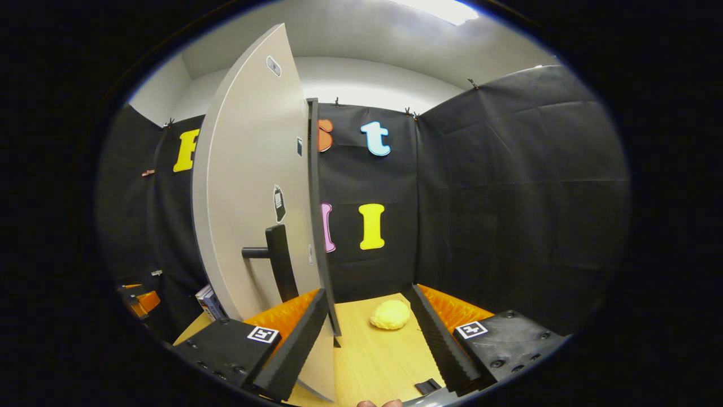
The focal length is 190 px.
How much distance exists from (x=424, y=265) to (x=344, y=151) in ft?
3.223

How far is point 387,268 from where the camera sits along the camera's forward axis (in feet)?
3.696

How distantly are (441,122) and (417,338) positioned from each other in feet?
4.304

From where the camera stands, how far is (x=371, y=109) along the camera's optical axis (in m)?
1.117

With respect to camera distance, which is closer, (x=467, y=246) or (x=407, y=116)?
(x=467, y=246)

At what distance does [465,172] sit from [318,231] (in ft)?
2.735

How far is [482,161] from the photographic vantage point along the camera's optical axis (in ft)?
2.446

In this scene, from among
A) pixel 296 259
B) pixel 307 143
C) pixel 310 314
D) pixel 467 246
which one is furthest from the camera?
pixel 467 246

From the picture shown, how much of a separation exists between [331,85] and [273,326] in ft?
4.914

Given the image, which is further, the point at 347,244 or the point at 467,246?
the point at 347,244

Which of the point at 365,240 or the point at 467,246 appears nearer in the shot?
the point at 467,246

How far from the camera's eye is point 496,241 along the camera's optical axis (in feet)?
2.232

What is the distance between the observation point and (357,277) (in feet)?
3.494

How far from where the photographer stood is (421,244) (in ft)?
3.802

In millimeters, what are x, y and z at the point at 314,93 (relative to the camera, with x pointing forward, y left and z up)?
(1019, 335, 917)

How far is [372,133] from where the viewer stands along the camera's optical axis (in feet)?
3.590

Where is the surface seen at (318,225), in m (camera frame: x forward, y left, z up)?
(0.438, 0.108, -0.049)

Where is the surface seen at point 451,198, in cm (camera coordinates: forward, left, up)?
(95.1, -50.6, 5.9)

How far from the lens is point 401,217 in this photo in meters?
1.153

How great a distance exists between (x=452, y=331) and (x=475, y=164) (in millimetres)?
958

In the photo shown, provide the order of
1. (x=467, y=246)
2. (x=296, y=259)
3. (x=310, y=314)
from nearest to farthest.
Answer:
1. (x=310, y=314)
2. (x=296, y=259)
3. (x=467, y=246)

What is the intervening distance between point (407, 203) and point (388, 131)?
56.6 cm

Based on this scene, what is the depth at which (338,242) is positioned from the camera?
103.3 centimetres
